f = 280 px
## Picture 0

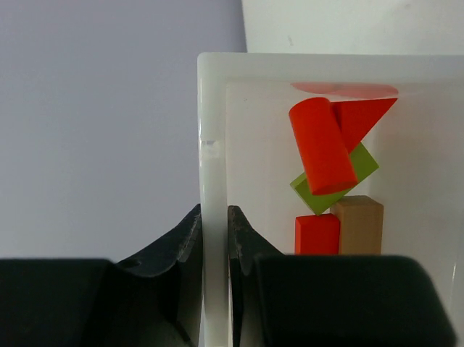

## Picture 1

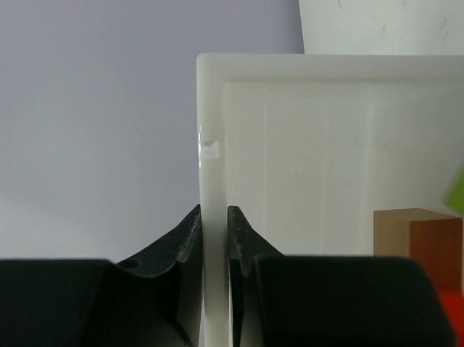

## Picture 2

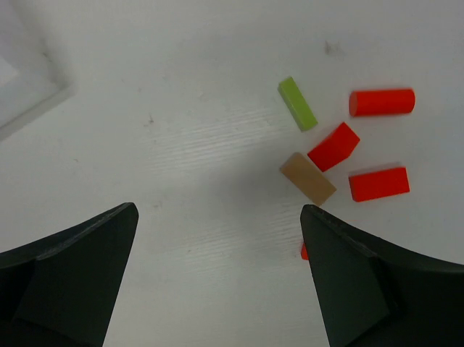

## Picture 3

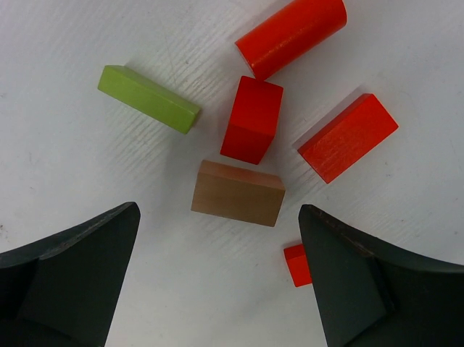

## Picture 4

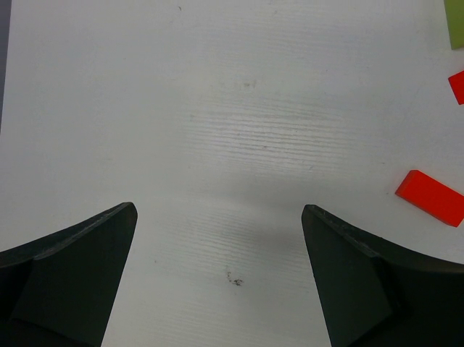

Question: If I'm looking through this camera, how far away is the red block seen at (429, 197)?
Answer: 0.227 metres

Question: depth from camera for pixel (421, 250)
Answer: 0.239 metres

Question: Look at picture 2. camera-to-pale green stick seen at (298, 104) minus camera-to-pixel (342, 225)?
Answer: 0.146 metres

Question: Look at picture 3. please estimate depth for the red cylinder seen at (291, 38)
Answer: 0.132 metres

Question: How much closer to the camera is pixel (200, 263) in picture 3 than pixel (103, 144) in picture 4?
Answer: 0.088 metres

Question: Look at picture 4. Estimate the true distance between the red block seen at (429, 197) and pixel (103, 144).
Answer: 0.302 metres

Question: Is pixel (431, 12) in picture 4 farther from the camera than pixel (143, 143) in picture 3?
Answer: yep

